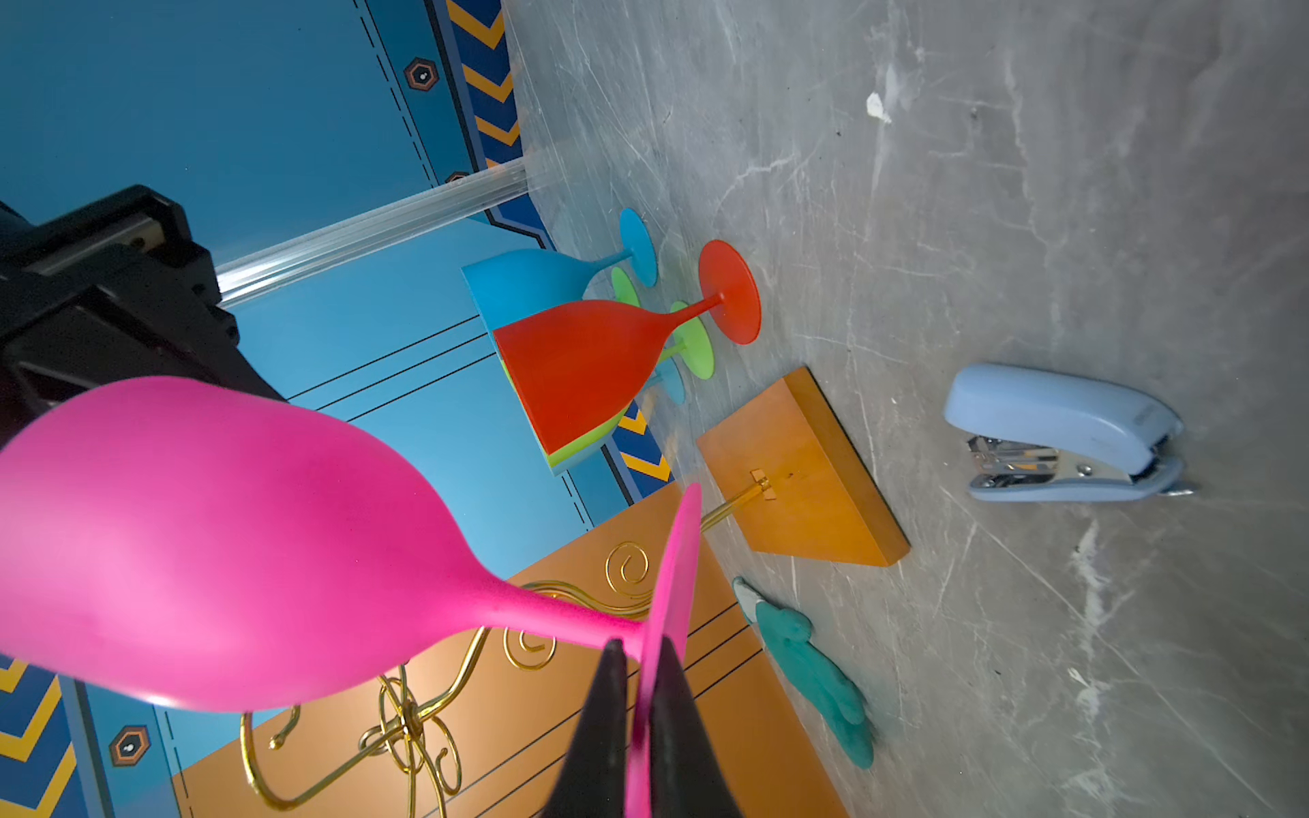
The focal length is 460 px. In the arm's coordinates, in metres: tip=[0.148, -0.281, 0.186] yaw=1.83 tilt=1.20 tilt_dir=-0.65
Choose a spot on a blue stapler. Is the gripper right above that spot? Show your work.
Blue stapler: pixel (1097, 430)
Where the gripper would land: (1169, 339)
Offset right in the picture ≈ 0.010 m (measured in the arm's xy plane; from this camera angle, the point appears left of the landing spot)
Offset up in the picture ≈ -0.017 m
Picture right, in the arm's axes = (cos(yaw), sin(yaw)) = (cos(1.83), sin(1.83)) = (-0.256, 0.967)
Picture up, in the arm's axes = (-sin(yaw), cos(yaw)) = (-0.967, -0.256)
Move = offset right · picture right + offset up · picture up = 0.010 · (-0.256, 0.967) + (-0.017) · (-0.967, -0.256) = (0.014, 0.014) m
Goal = tip + move = (0.148, -0.281) + (0.014, 0.014) = (0.162, -0.267) m
Length of the move = √(0.014² + 0.014²) = 0.01980 m
Lined up (within 0.02 m)? 0.01980 < 0.02, so yes
